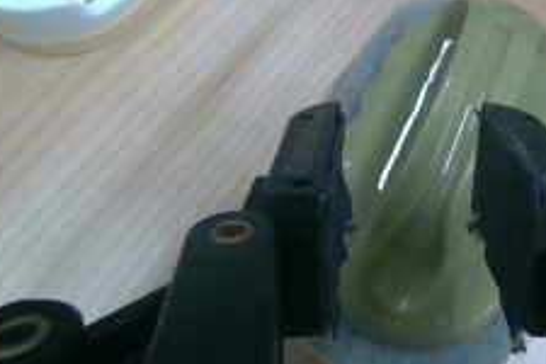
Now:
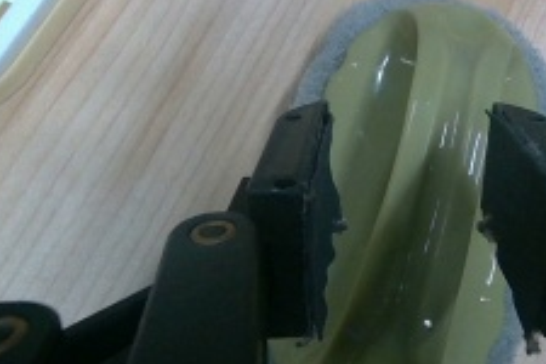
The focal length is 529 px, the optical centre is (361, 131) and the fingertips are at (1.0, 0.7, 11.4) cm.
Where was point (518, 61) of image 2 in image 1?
out of view
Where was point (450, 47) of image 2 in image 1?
[491, 24]
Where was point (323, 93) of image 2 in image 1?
[380, 57]
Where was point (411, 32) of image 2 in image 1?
[461, 13]
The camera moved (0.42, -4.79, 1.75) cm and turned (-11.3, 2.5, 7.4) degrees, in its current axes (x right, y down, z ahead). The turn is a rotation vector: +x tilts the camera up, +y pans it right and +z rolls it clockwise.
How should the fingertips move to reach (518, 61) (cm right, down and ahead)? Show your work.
Same point in image 1: out of view, so can't triangulate
Estimated depth ≈ 14.0 cm
Right of the camera = (x - centre x) × depth / focal length = (518 - 361) × 14.0 / 529 = 4.2 cm
Down from the camera = (y - centre y) × depth / focal length = (61 - 131) × 14.0 / 529 = -1.9 cm
From the fingertips = (right, down, depth) - fingertips = (4.2, -1.9, 14.0) - (1.0, 0.7, 11.4) = (3.2, -2.6, 2.6) cm
Between the fingers? no
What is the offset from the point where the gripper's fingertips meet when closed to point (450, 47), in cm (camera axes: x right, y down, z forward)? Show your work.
Same point in image 1: (491, 24)
Lens distortion: small
Without the rotation = (491, 24) rotated by (11.3, -2.5, -7.4) degrees = (452, -105)
Disparity in y = -105 - 47 = -152 px
Pixels from centre = -105 - 131 = -236 px
Depth = (focal length × move down - pixels from centre × move ahead) / disparity = (529 × (-4.79) - (-236) × 1.75) / (-152) = (-2533.91 - (-413)) / (-152) = -2120.91 / (-152) = 14.0 cm
Right of the camera = (x - centre x) × depth / focal length = (450 - 361) × 14.0 / 529 = 2.4 cm
Down from the camera = (y - centre y) × depth / focal length = (47 - 131) × 14.0 / 529 = -2.2 cm
From the fingertips = (right, down, depth) - fingertips = (2.4, -2.2, 14.0) - (1.0, 0.7, 11.4) = (1.4, -2.9, 2.6) cm
Between the fingers? no
